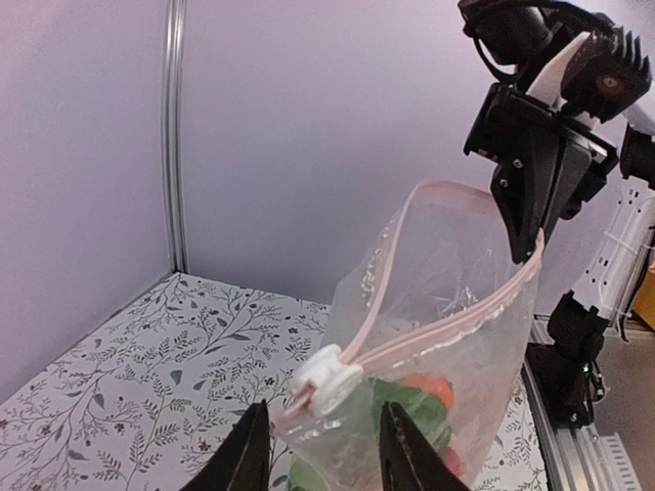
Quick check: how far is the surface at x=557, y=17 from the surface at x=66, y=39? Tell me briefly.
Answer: Roughly 602 mm.
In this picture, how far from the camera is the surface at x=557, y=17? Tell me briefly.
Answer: That's 179 mm.
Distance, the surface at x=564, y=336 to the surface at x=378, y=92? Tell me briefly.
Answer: About 495 mm.
